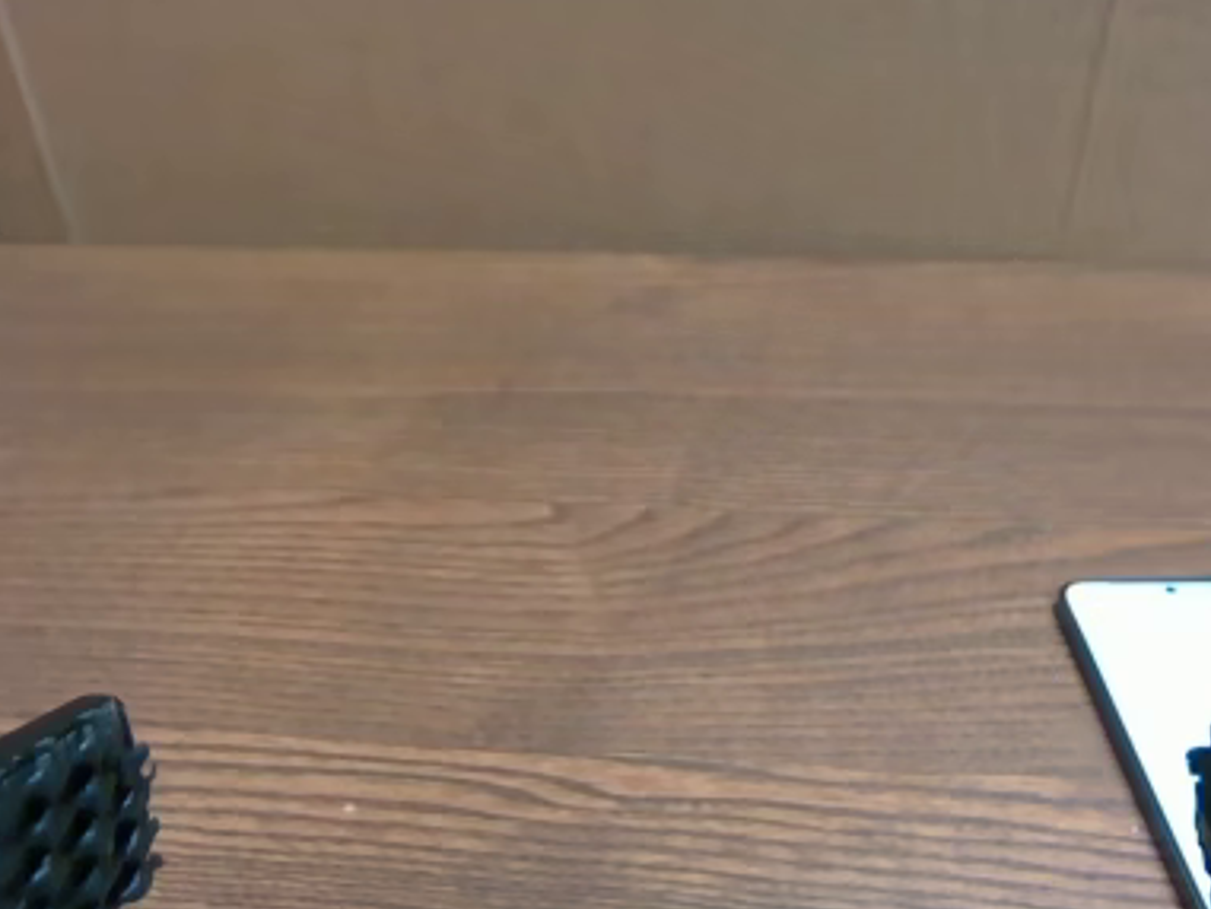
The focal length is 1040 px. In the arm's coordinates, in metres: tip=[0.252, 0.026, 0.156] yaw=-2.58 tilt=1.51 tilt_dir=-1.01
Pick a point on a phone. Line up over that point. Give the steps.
Phone: pixel (1177, 640)
Where the gripper would land: below the picture
Error right in the picture ≈ 0.168 m
Error up in the picture ≈ 0.178 m
Picture right, in the arm's axes = (cos(yaw), sin(yaw)) = (cos(-2.58), sin(-2.58)) = (-0.846, -0.533)
Picture up, in the arm's axes = (-sin(yaw), cos(yaw)) = (0.533, -0.846)
Move = error right * picture right + error up * picture up = 0.168 * (-0.846, -0.533) + 0.178 * (0.533, -0.846) = (-0.047, -0.240) m
Goal = tip + move = (0.252, 0.026) + (-0.047, -0.240) = (0.205, -0.214) m
Length of the move = sqrt((-0.047)^2 + (-0.240)^2) = 0.245 m
Lined up before the move (within 0.02 m)? 0.245 >= 0.02, so no
